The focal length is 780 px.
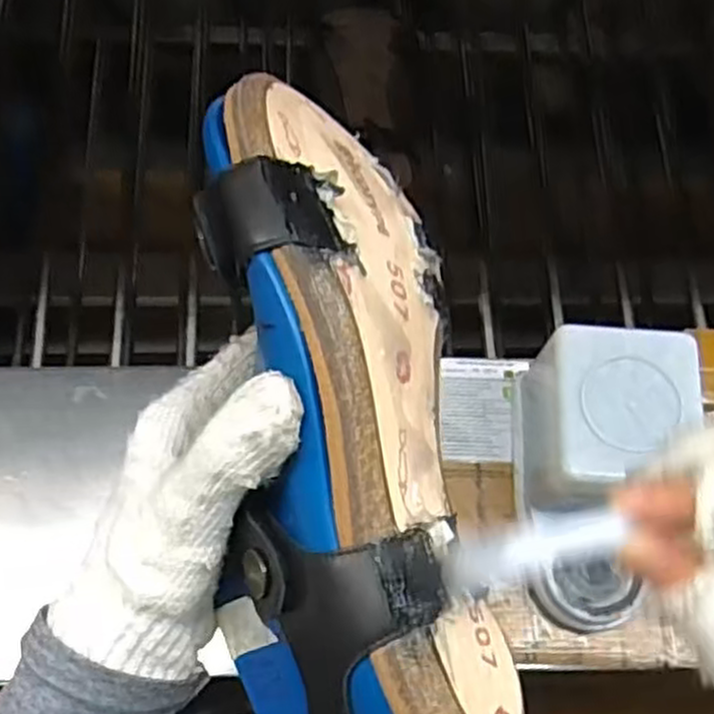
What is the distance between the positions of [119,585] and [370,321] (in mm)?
121

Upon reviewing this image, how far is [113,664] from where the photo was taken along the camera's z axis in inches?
10.03

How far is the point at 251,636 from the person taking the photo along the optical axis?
0.911 ft

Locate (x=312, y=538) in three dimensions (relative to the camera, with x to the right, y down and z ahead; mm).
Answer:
(-14, 56, 235)

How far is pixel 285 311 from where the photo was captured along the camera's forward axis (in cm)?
23.3

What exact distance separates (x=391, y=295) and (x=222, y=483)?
0.081m

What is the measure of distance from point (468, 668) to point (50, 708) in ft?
0.462

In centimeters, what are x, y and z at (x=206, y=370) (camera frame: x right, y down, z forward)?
(-5.8, 0.6, 30.1)

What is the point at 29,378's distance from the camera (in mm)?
608

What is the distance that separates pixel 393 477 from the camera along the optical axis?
0.236 metres

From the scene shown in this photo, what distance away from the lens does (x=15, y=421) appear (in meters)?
0.587

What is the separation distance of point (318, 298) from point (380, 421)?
40 mm

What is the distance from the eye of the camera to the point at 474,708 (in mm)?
221

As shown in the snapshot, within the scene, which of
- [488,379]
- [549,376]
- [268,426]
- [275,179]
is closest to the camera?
[268,426]

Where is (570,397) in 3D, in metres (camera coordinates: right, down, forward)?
(0.137, 0.028, 0.506)

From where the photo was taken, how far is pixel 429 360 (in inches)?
10.57

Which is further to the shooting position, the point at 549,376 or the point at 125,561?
the point at 549,376

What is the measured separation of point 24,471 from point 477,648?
44.5 cm

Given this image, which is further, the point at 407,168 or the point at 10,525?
the point at 407,168

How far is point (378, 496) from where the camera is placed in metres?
0.230

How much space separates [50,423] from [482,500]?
33.2cm

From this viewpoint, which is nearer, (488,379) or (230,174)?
(230,174)

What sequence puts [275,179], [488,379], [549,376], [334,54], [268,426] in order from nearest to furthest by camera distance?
1. [268,426]
2. [275,179]
3. [549,376]
4. [488,379]
5. [334,54]
